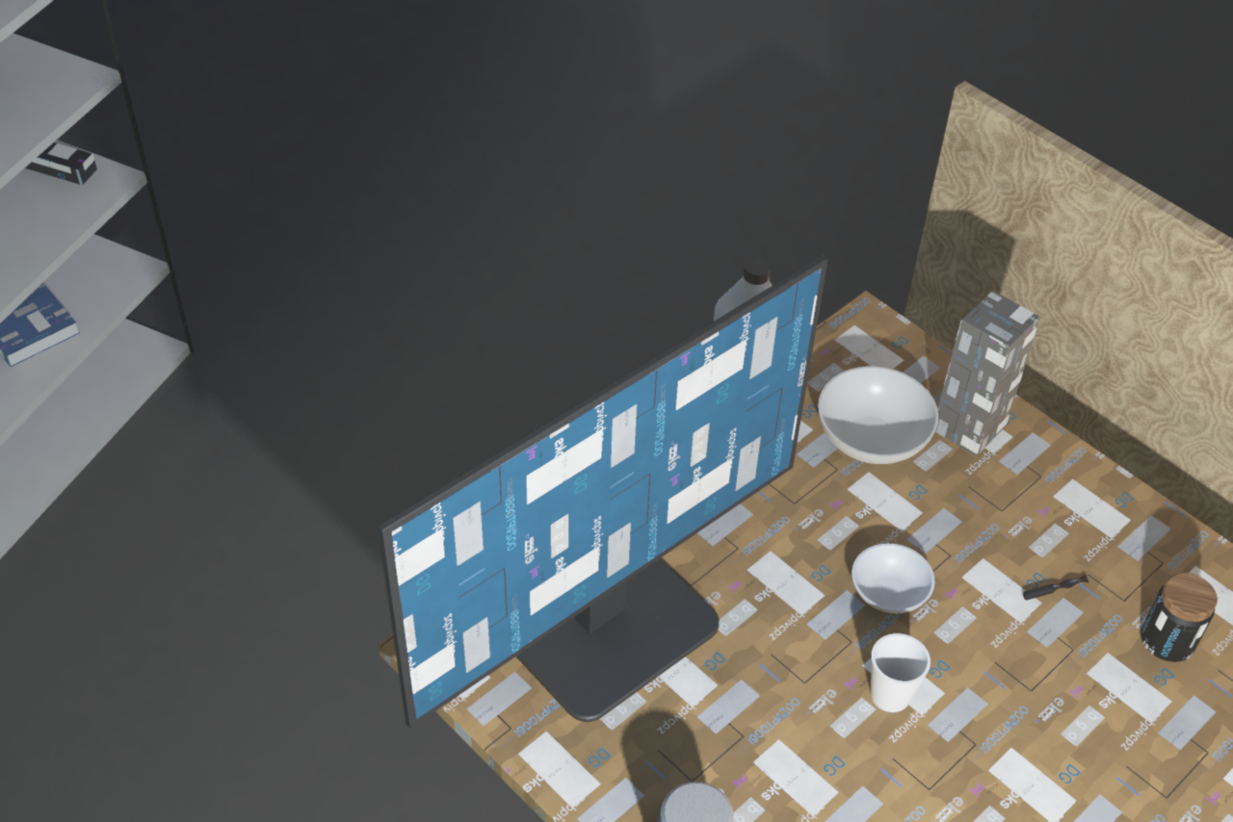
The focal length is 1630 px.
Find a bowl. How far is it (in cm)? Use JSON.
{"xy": [878, 414], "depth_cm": 215.0}
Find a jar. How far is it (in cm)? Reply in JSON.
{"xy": [1179, 617], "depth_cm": 185.0}
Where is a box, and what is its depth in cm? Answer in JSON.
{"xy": [984, 372], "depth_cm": 200.8}
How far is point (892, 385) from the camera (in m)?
2.148
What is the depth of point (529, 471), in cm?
157.5
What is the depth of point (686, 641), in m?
1.905
